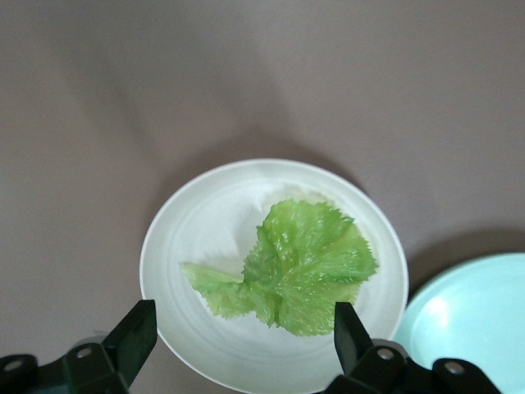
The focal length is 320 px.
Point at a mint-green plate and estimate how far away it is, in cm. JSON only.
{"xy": [476, 312], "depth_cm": 27.9}
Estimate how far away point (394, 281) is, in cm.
25.9
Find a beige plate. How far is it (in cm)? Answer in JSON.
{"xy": [184, 238], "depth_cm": 28.2}
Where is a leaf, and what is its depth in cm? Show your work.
Pixel: (290, 267)
Endpoints: (226, 318), (359, 231)
Size in pixels = √((359 - 226)² + (318 - 231)²) = 159 px
Physical size ≈ 14.7 cm
Depth = focal length · physical size / size in pixels = 320 · 14.7 / 159 = 29.6 cm
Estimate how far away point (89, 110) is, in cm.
26.9
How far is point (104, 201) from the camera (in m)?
0.292
